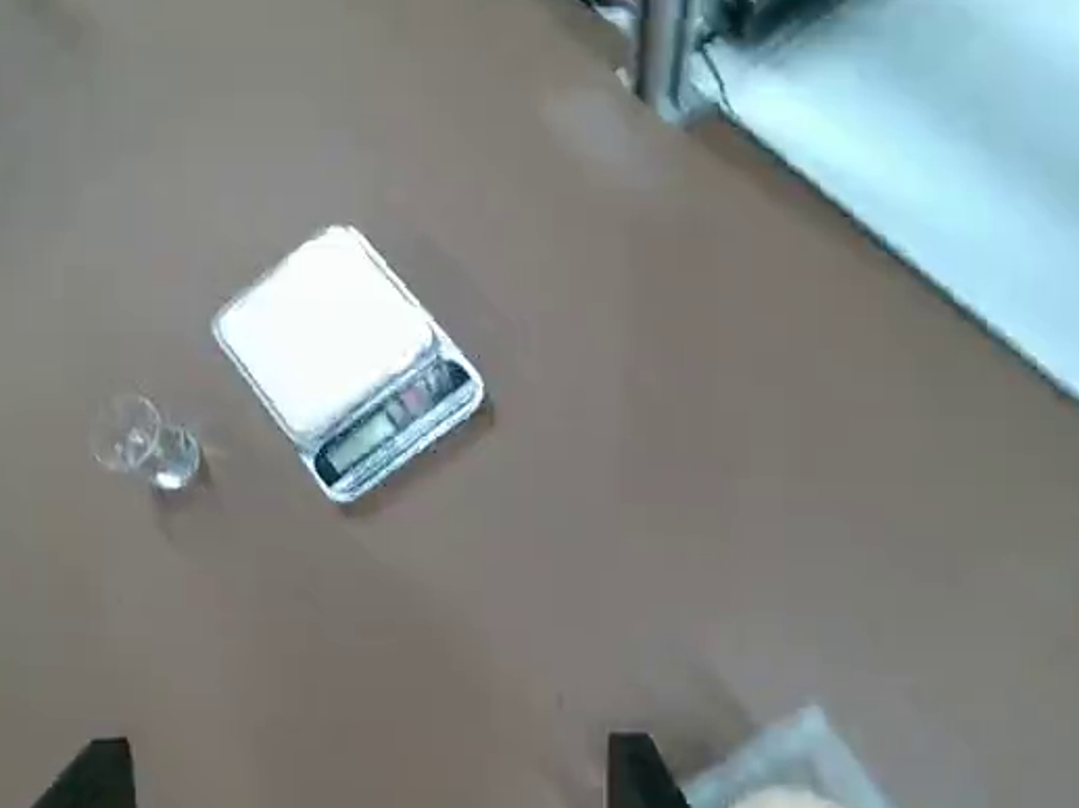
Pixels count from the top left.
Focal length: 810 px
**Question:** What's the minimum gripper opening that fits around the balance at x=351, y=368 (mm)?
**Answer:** 144 millimetres

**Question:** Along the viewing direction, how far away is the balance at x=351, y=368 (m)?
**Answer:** 0.632 metres

